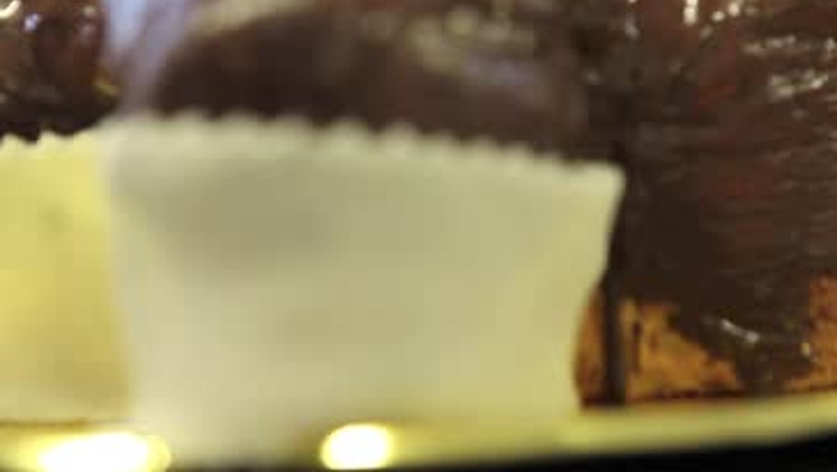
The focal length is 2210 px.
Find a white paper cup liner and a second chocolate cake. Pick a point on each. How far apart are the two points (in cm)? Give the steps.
White paper cup liner: at (346, 279), depth ≈ 37.9 cm
Second chocolate cake: at (741, 148), depth ≈ 46.2 cm
Gap across the image ≈ 7.9 cm
Depth gap = 46.2 - 37.9 = 8.3 cm
Distance = √(gap across the image² + depth gap²) = √(7.9² + 8.3²) = 11.5 cm
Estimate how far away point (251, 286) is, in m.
0.378
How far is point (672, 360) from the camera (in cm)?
46.5
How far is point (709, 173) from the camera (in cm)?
46.0
